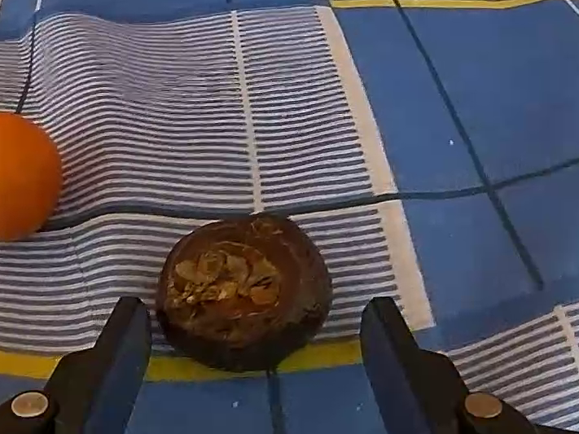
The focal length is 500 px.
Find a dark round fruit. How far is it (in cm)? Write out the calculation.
Position in the image: (245, 290)
Edge pixels: (157, 292), (331, 292)
Span in pixels = 331 - 157 = 174 px
True span ≈ 4.2 cm
Depth = focal length · true span / span in pixels = 500 · 4.2 / 174 = 12.1 cm
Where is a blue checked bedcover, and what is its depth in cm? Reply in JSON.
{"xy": [520, 124], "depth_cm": 17.1}
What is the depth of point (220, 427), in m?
0.111
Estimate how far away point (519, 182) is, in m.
0.153
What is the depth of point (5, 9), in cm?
22.4
